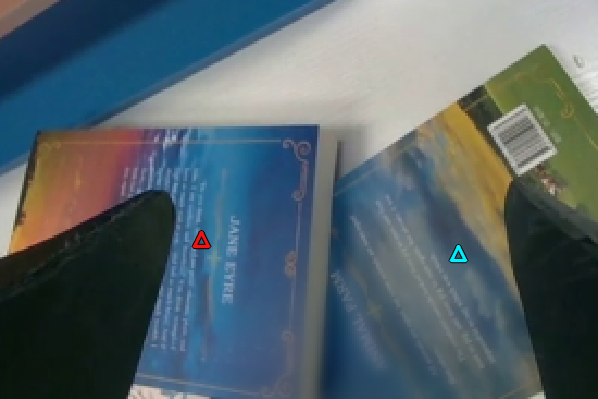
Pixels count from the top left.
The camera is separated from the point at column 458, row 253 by 300 mm.
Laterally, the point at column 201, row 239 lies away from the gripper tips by 82 mm left.
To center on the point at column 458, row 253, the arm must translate right.
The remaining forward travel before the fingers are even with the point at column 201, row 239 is 80 mm.
